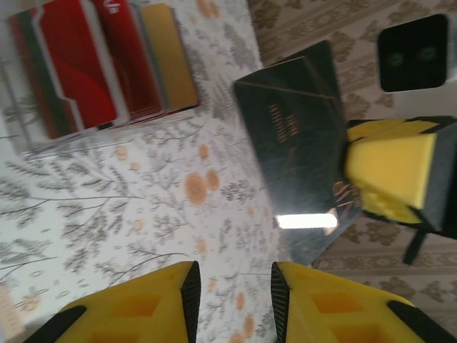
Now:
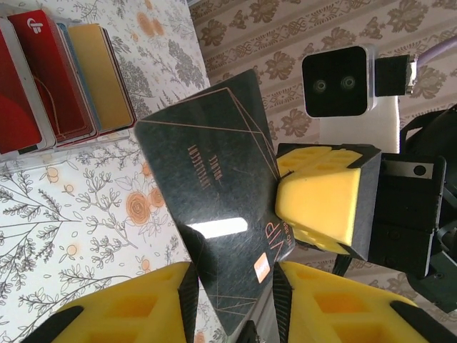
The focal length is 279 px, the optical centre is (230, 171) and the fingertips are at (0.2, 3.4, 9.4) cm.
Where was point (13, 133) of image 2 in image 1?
[92, 110]
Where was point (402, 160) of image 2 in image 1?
out of view
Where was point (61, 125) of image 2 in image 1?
[134, 103]
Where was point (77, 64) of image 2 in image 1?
[148, 43]
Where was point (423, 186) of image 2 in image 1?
out of view
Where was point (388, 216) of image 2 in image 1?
out of view
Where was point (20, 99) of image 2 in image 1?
[98, 78]
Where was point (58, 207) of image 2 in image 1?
[126, 184]
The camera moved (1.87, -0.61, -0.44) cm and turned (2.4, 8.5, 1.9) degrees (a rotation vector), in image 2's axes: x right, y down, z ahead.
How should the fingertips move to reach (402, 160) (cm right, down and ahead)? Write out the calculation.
In image 1: out of view, so can't triangulate
Estimated depth ~ 16.3 cm
Right of the camera = (x - centre x) * depth / focal length = (402 - 230) * 16.3 / 279 = 10.0 cm
Down from the camera = (y - centre y) * depth / focal length = (160 - 171) * 16.3 / 279 = -0.6 cm
Offset = (right, down, depth) - fingertips = (10.0, -0.6, 16.3) - (0.2, 3.4, 9.4) = (9.8, -4.0, 6.9) cm
Would the fingertips close on that exact spot? no
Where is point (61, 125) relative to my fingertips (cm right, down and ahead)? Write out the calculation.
In image 1: (134, 103)
Lens distortion: small
Without the rotation = (134, 103) rotated by (-2.4, -8.5, -1.9) degrees = (84, 115)
Shift in x = 84 - 61 = 23 px
Pixels from centre = 84 - 230 = -146 px
Depth = (focal length * move right - pixels from centre * move ahead) / shift = (279 * 1.87 - (-146) * (-0.44)) / 23 = (521.73 - 64.24) / 23 = 457.49 / 23 = 19.9 cm
Right of the camera ~ -12.2 cm
Down from the camera ~ -3.4 cm
Offset = (right, down, depth) - fingertips = (-12.2, -3.4, 19.9) - (0.2, 3.4, 9.4) = (-12.4, -6.8, 10.5) cm
Would the fingertips close on that exact spot? no
